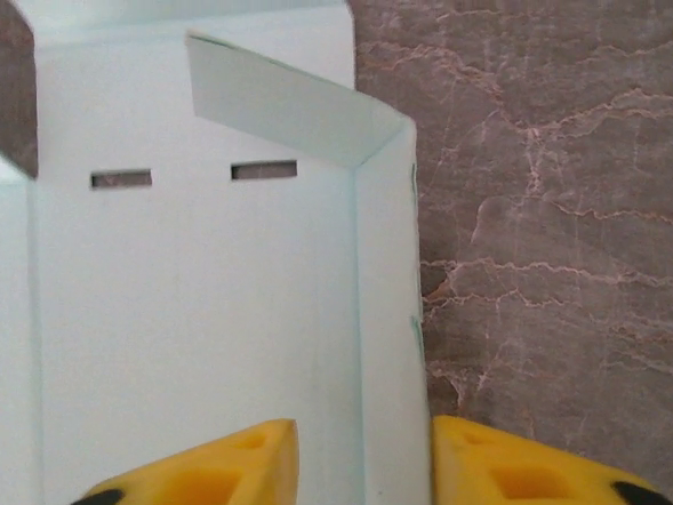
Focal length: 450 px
The gripper needs to line up with the paper box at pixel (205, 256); what side-to-side move does that take? (in centimeters) Roughly is fine. Tell me briefly. Answer: My estimate is 5 centimeters to the left.
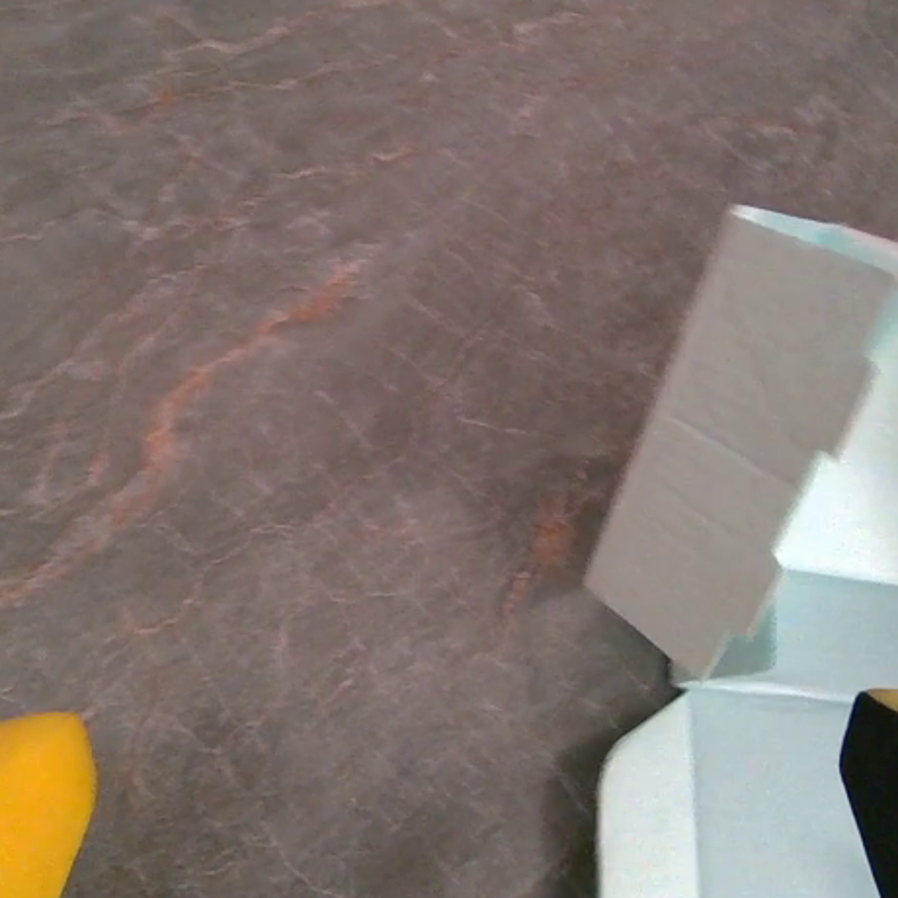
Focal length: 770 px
The gripper needs to line up with the paper box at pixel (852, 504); what side-to-side move does that take? (in centimeters) Roughly is fine. Tell me briefly. Answer: My estimate is 12 centimeters to the right.
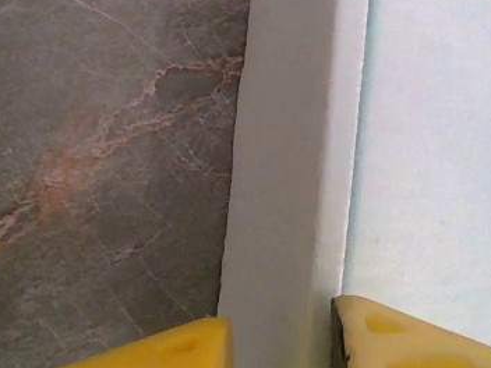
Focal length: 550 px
The gripper needs to line up with the paper box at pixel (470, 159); what side-to-side move does that take? (in centimeters) Roughly is fine. Tell me briefly. Answer: My estimate is 4 centimeters to the right.
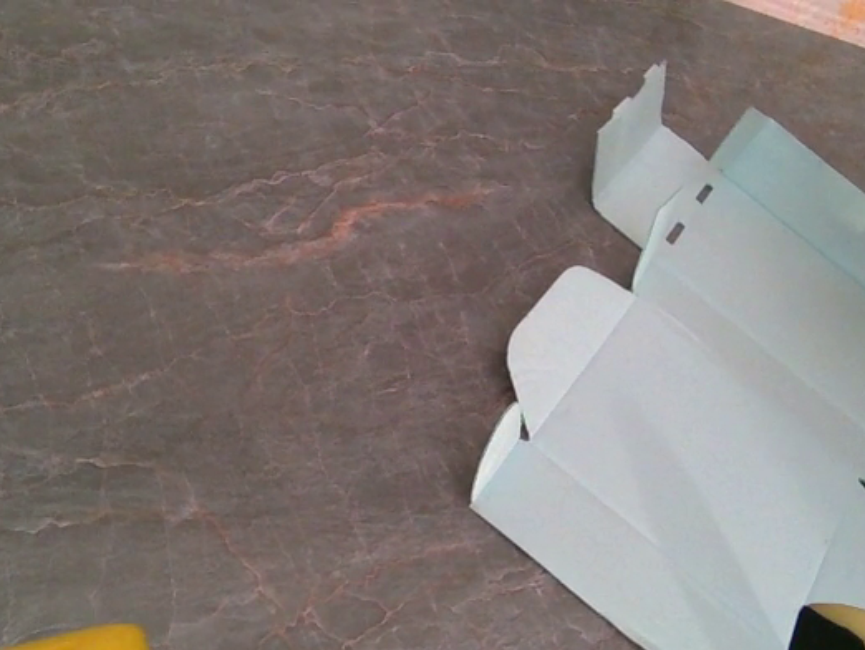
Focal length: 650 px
The gripper needs to line up with the paper box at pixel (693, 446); what side-to-side move does that take? (in centimeters) Roughly is fine. Tell me briefly. Answer: My estimate is 11 centimeters to the right.
